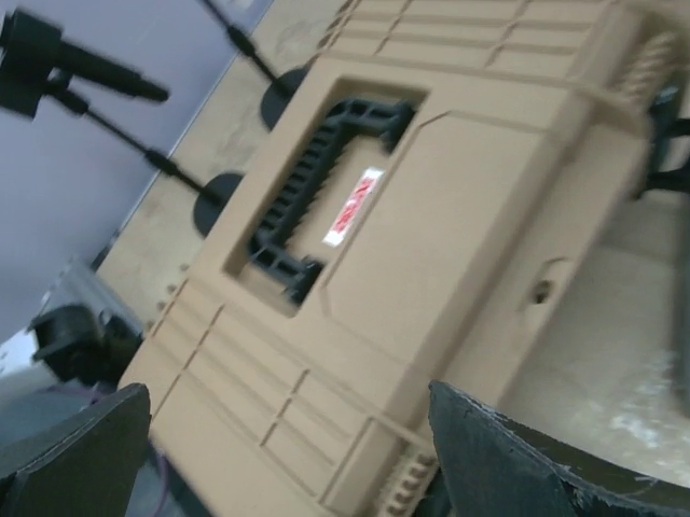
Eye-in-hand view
**The gripper should back off from the black microphone located at (85, 61); which way should it move sideways?**
Right

**Which side of the tan hard plastic case located at (524, 74) are the jaws on in the picture, left or right?**
Left

**Looking at the black microphone located at (85, 61), would the tan hard plastic case located at (524, 74) have to come closer to the camera or go farther from it to end up there?**
Farther

